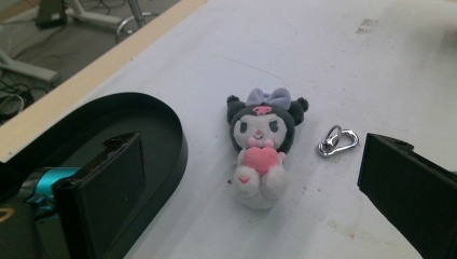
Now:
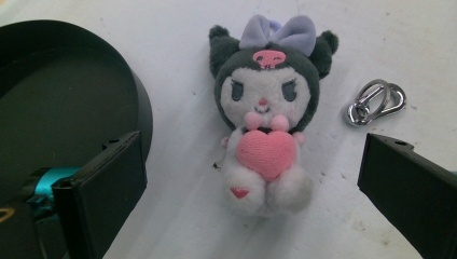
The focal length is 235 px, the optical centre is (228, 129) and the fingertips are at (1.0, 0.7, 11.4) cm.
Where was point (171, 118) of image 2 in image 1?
[200, 151]
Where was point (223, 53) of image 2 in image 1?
[235, 109]
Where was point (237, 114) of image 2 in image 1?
[243, 140]
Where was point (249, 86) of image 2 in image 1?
[250, 124]
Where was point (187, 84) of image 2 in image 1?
[211, 131]
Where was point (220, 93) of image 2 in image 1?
[233, 130]
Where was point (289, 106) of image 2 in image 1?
[274, 134]
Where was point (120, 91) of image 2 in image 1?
[167, 134]
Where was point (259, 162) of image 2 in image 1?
[255, 162]
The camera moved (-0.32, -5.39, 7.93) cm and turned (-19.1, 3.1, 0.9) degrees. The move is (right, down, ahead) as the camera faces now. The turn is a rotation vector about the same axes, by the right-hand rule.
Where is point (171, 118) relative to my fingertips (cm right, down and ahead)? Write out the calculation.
In image 1: (200, 151)
Lens distortion: small
Corrected for the turn = (200, 151) rotated by (19.1, -3.1, -0.9) degrees = (186, 72)
Parallax in y = 72 - 118 = -46 px
Pixels from centre = 72 - 129 = -57 px
Depth = (focal length * move down - pixels from centre * move ahead) / parallax = (235 * (-5.39) - (-57) * 7.93) / (-46) = (-1266.65 - (-452.01)) / (-46) = -814.64 / (-46) = 17.7 cm
Right of the camera = (x - centre x) * depth / focal length = (171 - 228) * 17.7 / 235 = -4.3 cm
Down from the camera = (y - centre y) * depth / focal length = (118 - 129) * 17.7 / 235 = -0.8 cm
Offset = (right, down, depth) - fingertips = (-4.3, -0.8, 17.7) - (1.0, 0.7, 11.4) = (-5.3, -1.5, 6.3) cm
Between the fingers? no
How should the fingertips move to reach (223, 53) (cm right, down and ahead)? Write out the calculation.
In image 1: (235, 109)
Lens distortion: small
Corrected for the turn = (235, 109) rotated by (19.1, -3.1, -0.9) degrees = (221, 25)
Parallax in y = 25 - 53 = -28 px
Pixels from centre = 25 - 129 = -104 px
Depth = (focal length * move down - pixels from centre * move ahead) / parallax = (235 * (-5.39) - (-104) * 7.93) / (-28) = (-1266.65 - (-824.72)) / (-28) = -441.93 / (-28) = 15.8 cm
Right of the camera = (x - centre x) * depth / focal length = (223 - 228) * 15.8 / 235 = -0.3 cm
Down from the camera = (y - centre y) * depth / focal length = (53 - 129) * 15.8 / 235 = -5.1 cm
Offset = (right, down, depth) - fingertips = (-0.3, -5.1, 15.8) - (1.0, 0.7, 11.4) = (-1.3, -5.8, 4.4) cm
Between the fingers? no
